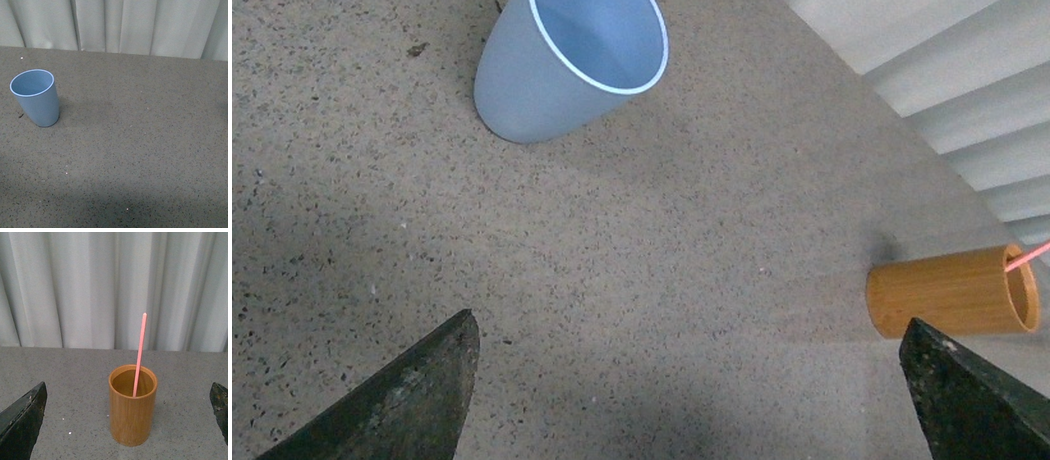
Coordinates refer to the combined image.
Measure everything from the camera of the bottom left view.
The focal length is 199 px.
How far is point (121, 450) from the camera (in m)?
0.360
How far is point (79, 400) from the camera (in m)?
0.460
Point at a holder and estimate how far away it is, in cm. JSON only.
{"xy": [132, 415], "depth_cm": 31.7}
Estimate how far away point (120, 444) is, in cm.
36.9
